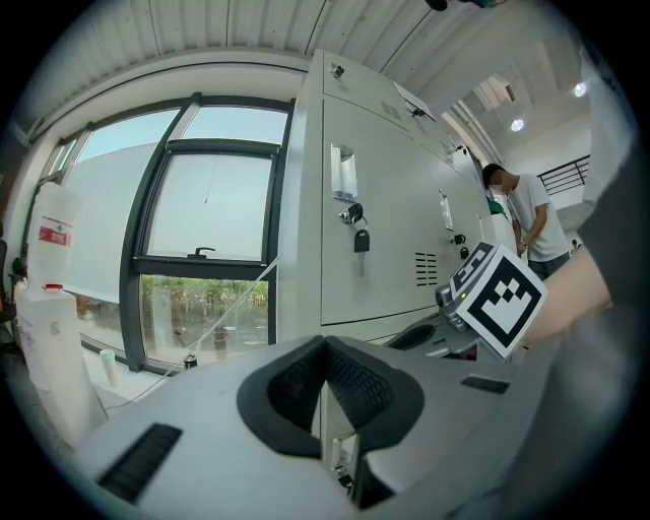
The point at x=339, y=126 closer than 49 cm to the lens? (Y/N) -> Y
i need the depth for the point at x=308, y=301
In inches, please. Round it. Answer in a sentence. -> The point at x=308, y=301 is at a depth of 7 in.
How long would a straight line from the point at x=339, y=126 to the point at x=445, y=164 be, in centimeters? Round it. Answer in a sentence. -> The real-world distance between the point at x=339, y=126 and the point at x=445, y=164 is approximately 39 cm.
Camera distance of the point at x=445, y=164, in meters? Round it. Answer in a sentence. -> The z-distance from the camera to the point at x=445, y=164 is 0.37 m.
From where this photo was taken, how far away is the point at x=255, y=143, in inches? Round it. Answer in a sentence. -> The point at x=255, y=143 is at a depth of 34 in.
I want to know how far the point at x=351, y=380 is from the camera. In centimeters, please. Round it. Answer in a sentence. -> The point at x=351, y=380 appears at a camera distance of 7 cm.
